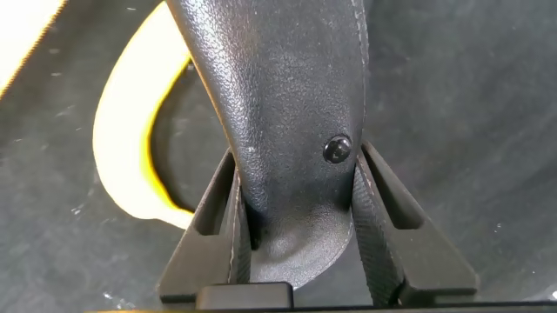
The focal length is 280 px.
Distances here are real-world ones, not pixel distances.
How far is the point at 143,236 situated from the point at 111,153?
97mm

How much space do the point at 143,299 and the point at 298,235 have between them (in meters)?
0.257

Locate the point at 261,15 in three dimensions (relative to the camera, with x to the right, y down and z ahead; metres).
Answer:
(-0.003, -0.034, 0.067)

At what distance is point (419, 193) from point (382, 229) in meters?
0.182

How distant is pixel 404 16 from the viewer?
0.194 meters

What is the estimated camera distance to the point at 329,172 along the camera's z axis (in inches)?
3.74

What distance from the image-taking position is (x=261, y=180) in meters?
0.090

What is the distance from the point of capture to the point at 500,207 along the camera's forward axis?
0.769 ft

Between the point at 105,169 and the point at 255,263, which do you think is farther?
the point at 105,169

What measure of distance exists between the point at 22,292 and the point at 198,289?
1.145ft

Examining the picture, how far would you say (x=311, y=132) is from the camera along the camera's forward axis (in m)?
0.086

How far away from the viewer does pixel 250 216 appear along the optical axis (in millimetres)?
98

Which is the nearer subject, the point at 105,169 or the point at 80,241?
the point at 105,169

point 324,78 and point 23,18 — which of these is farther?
point 23,18

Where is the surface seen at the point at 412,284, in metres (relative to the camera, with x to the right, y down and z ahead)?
(0.032, 0.030, 0.064)

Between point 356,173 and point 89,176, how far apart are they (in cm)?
24.0

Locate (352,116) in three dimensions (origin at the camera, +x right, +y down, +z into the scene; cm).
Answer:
(2.5, -1.2, 8.8)

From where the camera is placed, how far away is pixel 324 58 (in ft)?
0.252

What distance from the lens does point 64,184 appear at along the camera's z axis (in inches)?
9.80

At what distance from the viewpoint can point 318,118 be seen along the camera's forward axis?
84mm

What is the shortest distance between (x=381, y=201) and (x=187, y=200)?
19.6 cm

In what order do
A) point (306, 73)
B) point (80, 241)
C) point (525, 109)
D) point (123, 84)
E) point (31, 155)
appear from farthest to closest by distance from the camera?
point (80, 241) → point (31, 155) → point (525, 109) → point (123, 84) → point (306, 73)

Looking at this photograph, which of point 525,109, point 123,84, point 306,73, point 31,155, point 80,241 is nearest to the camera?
point 306,73
